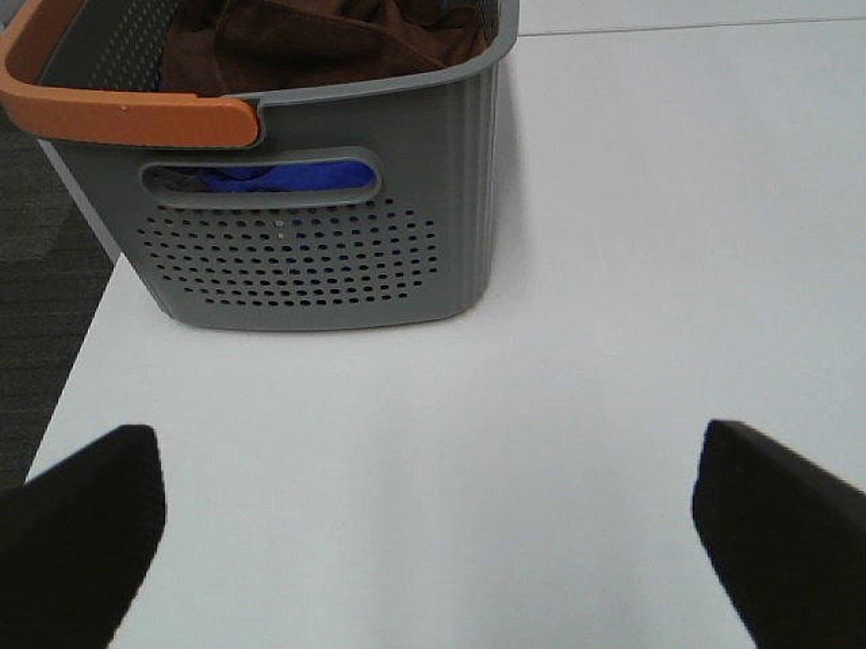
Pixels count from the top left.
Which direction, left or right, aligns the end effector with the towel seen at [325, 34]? Left.
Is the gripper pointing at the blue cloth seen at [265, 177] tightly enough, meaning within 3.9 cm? No.
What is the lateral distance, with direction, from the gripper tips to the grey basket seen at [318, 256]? Left 6.0 cm.
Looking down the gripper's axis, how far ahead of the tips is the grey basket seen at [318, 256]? Approx. 26.7 cm.
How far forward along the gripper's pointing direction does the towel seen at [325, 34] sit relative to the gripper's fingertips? Approx. 39.4 cm.
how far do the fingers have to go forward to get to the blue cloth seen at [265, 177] Approx. 24.7 cm.
